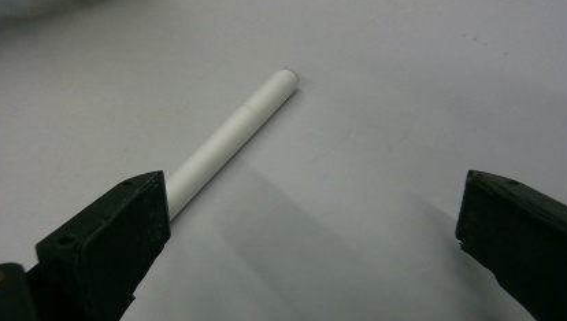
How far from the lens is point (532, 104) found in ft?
0.402

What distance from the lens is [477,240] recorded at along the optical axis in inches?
3.09

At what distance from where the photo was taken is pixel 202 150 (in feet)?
0.430

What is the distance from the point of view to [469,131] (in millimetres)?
122

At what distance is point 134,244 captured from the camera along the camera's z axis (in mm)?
70

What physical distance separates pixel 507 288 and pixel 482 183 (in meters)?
0.026

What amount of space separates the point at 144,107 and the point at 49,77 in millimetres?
78

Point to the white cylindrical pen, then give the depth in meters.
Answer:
[230,139], 0.134 meters

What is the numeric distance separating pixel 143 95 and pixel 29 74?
8.9cm

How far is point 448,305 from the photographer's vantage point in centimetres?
9.5

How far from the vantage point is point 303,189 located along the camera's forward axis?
12.2 cm

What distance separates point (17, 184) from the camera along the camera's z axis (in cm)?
14.7

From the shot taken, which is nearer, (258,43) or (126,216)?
(126,216)

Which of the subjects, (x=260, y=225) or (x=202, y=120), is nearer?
(x=260, y=225)

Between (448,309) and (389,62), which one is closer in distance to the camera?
(448,309)

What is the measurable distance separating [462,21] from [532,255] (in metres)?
0.131

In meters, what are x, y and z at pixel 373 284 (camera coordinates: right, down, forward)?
(0.031, 0.042, 0.102)

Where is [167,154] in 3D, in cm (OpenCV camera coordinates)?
(-5.5, -0.3, 14.1)
